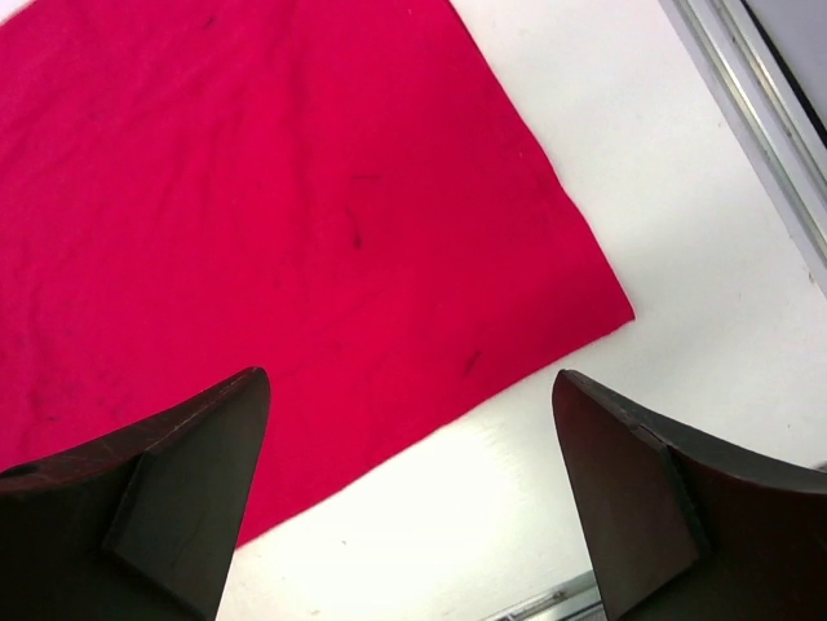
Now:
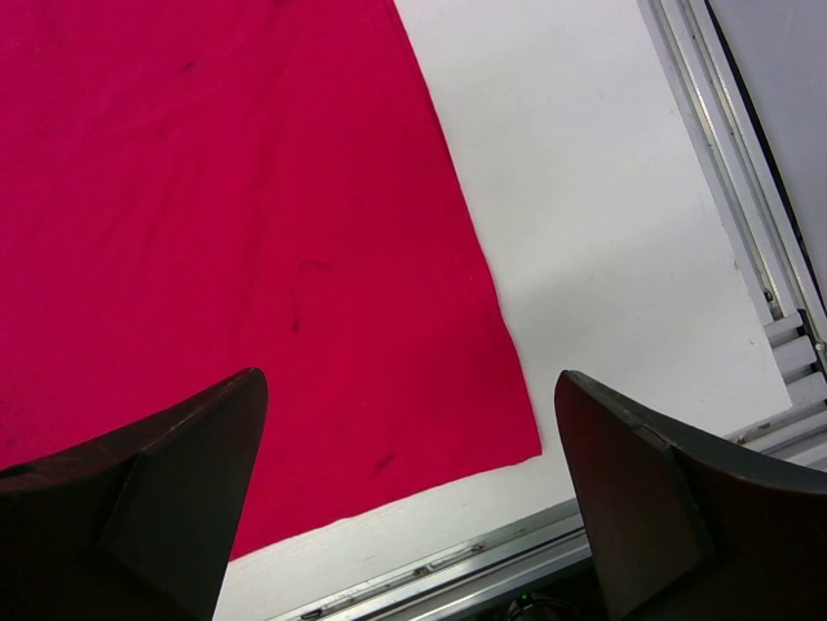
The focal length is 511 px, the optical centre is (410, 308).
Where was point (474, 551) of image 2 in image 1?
[556, 599]
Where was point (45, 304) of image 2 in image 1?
[119, 382]
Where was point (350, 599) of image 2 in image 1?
out of view
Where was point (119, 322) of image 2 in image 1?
[186, 394]
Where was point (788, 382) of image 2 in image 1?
out of view
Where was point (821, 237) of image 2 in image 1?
out of view
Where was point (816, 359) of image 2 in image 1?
out of view
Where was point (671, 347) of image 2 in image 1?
[747, 371]
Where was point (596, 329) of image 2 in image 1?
[662, 359]
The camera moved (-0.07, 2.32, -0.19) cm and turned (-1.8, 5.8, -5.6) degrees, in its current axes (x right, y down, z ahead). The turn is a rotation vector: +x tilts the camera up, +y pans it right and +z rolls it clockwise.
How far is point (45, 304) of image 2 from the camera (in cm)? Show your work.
Same point in image 1: (119, 382)
Lens distortion: small
Corrected for the turn = (119, 382) rotated by (1.8, -5.8, 5.6) degrees = (42, 337)
Parallax in y = 337 − 304 = 33 px
Pixels from centre = 337 − 308 = 29 px
Depth = (focal length × move down − pixels from centre × move ahead) ÷ parallax = (511 × 2.32 − 29 × (-0.19)) ÷ 33 = (1185.52 − (-5.51)) ÷ 33 = 1191.03 ÷ 33 = 36.1 cm
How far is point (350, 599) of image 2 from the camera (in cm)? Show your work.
Same point in image 1: out of view, so can't triangulate
Depth ≈ 37.4 cm
